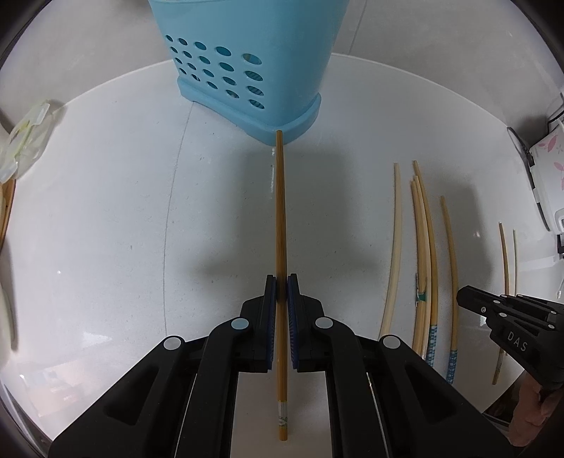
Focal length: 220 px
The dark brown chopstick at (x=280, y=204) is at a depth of 15 cm.
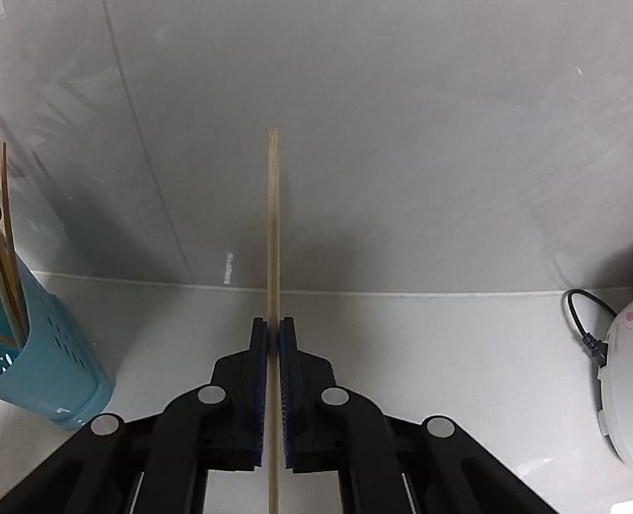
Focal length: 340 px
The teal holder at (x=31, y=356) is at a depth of 16 cm.
